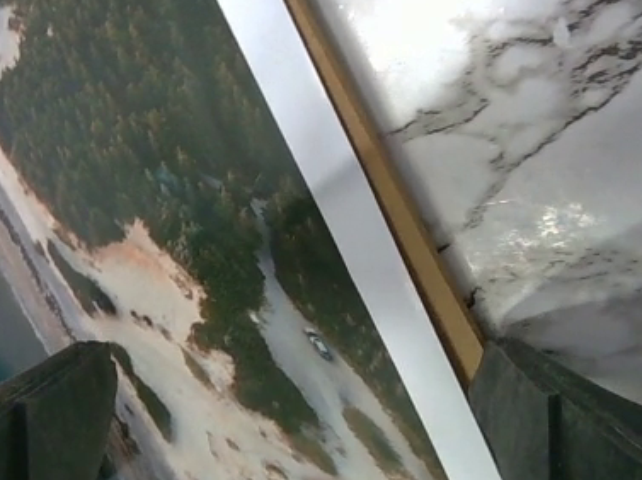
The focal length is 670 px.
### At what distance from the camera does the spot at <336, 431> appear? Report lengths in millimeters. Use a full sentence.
The distance from the camera to the spot at <336, 431> is 194 millimeters.

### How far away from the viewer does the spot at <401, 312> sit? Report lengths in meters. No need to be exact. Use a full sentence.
From the lens, the spot at <401, 312> is about 0.16 meters away.

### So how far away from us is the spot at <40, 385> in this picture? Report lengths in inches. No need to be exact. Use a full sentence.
Seen from the camera, the spot at <40, 385> lies at a depth of 4 inches.

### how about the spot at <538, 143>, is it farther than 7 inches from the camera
no

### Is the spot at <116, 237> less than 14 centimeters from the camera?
no

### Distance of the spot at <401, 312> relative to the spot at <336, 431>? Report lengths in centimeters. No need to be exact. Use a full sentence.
The real-world distance between the spot at <336, 431> and the spot at <401, 312> is approximately 6 centimeters.

